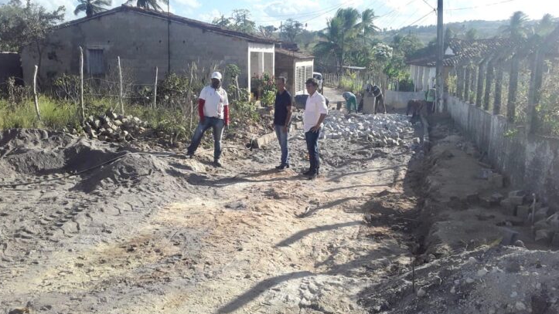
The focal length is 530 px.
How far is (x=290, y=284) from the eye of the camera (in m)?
5.00

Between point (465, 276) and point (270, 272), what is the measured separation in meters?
1.94

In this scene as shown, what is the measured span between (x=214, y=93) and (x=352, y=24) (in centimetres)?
4333

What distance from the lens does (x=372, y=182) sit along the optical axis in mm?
10069

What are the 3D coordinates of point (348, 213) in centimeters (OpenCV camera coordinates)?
(101, 83, 781)

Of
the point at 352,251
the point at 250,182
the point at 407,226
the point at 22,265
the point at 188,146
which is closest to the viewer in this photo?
the point at 22,265

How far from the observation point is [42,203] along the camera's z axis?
7.12 metres

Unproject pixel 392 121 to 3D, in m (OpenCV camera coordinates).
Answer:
(4.08, -1.29, 19.21)

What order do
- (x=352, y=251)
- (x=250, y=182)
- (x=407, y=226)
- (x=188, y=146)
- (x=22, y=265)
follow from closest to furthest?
1. (x=22, y=265)
2. (x=352, y=251)
3. (x=407, y=226)
4. (x=250, y=182)
5. (x=188, y=146)

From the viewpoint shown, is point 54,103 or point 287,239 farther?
point 54,103

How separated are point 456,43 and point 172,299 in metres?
36.1

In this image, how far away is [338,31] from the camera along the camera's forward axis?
4999 centimetres

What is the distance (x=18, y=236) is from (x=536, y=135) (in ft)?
22.6

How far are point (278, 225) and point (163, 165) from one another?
2.99 metres

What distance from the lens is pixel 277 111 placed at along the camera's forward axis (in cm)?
1006

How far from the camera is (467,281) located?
161 inches

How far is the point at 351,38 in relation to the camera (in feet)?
167

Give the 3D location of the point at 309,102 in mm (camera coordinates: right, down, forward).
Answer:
(540, -969, 9527)

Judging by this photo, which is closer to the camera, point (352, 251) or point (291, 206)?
point (352, 251)

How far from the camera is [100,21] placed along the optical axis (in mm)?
20711

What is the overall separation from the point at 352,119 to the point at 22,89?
1118cm

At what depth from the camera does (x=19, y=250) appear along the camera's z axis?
562cm

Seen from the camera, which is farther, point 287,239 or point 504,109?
point 504,109
